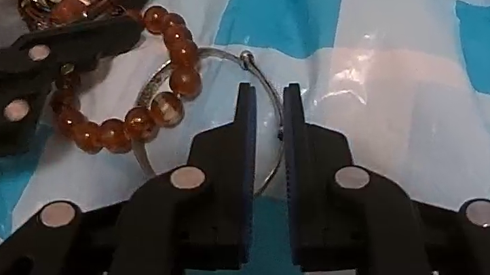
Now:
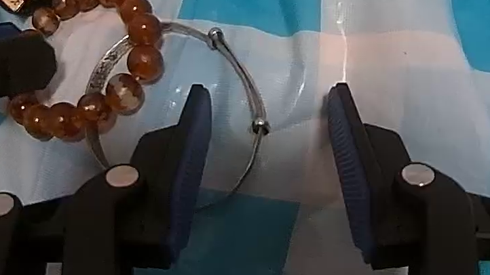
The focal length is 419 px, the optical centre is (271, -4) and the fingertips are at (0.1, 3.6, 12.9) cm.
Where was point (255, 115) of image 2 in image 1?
[279, 124]
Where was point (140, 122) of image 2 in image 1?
[183, 131]
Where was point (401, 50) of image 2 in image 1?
[411, 74]
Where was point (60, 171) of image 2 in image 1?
[109, 177]
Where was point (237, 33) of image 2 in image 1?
[265, 55]
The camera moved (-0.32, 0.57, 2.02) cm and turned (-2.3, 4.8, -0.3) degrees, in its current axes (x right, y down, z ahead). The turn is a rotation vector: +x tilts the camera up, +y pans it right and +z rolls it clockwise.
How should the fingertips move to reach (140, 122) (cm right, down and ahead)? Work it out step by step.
In image 1: (183, 131)
Lens distortion: too large to triangulate
Depth by eye ~ 12.3 cm
Right of the camera ~ -4.1 cm
Down from the camera ~ 4.0 cm
From the fingertips = (right, down, depth) - fingertips = (-4.1, 4.0, 12.3) - (0.1, 3.6, 12.9) = (-4.2, 0.4, -0.6) cm
Between the fingers? maybe
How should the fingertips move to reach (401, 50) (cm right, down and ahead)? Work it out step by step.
In image 1: (411, 74)
Lens distortion: too large to triangulate
Depth by eye ~ 12.3 cm
Right of the camera ~ 4.0 cm
Down from the camera ~ 1.6 cm
From the fingertips = (right, down, depth) - fingertips = (4.0, 1.6, 12.3) - (0.1, 3.6, 12.9) = (3.9, -2.0, -0.6) cm
Between the fingers? no
